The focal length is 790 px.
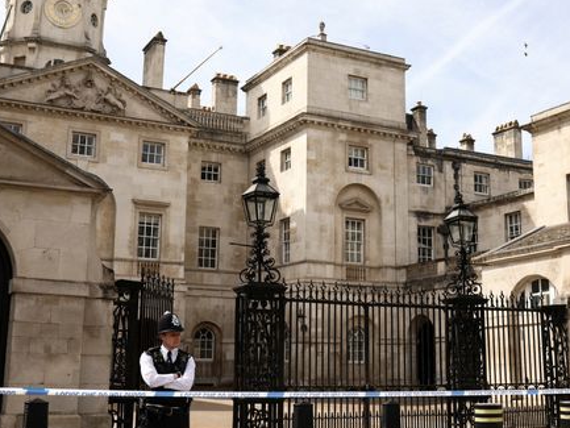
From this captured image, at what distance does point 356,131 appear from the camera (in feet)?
129

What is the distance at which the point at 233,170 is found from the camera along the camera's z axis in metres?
42.8

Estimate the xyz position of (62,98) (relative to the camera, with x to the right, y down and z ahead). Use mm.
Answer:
(-10250, -5348, 36763)

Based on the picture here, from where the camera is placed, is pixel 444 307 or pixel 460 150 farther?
pixel 460 150

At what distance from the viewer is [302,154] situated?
38475 mm

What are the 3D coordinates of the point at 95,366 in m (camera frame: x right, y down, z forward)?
(-3.04, 2.44, 12.85)

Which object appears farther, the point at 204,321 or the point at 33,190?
the point at 204,321

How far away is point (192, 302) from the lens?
39.5m

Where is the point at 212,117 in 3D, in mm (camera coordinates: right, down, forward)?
(-3929, -5228, 43126)

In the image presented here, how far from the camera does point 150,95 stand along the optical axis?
38.0m

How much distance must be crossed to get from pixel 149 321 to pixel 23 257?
128 inches

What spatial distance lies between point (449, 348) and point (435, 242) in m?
26.3

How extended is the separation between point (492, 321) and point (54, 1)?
122 ft

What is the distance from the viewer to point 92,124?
37.1 m

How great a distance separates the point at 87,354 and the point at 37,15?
37786 mm

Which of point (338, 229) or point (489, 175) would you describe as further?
point (489, 175)

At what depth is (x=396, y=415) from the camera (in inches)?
353

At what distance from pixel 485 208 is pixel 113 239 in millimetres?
18680

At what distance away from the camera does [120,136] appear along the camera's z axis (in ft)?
123

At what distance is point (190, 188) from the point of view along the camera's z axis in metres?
41.2

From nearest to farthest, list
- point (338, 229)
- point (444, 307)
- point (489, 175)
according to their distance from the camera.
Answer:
1. point (444, 307)
2. point (338, 229)
3. point (489, 175)

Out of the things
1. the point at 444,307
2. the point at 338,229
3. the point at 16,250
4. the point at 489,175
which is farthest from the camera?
the point at 489,175

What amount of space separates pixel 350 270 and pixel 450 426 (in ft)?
75.4
